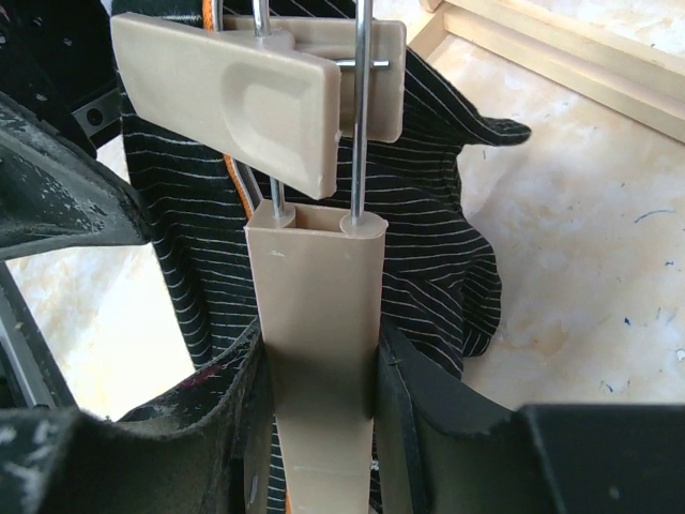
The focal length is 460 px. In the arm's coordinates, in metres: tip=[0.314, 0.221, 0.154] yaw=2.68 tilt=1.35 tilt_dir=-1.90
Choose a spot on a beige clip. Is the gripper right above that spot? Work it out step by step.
Beige clip: at (315, 254)
Where the gripper would land: (456, 391)
Gap right in the picture: about 0.025 m, ignoring height (the point only appears left of the landing spot because of the viewpoint)
Gap up in the picture: about -0.002 m
Picture right, in the arm's axes = (cos(yaw), sin(yaw)) = (cos(2.68), sin(2.68)) = (-0.895, 0.445)
Picture up, in the arm's axes = (-sin(yaw), cos(yaw)) = (-0.445, -0.895)
Move = gap right * picture right + gap up * picture up = 0.025 * (-0.895, 0.445) + (-0.002) * (-0.445, -0.895) = (-0.021, 0.013) m
Goal = tip + move = (0.314, 0.221) + (-0.021, 0.013) = (0.293, 0.234) m
Distance to move = sqrt((-0.021)^2 + 0.013^2) = 0.025 m
Lined up (within 0.02 m)? 0.025 >= 0.02, so no
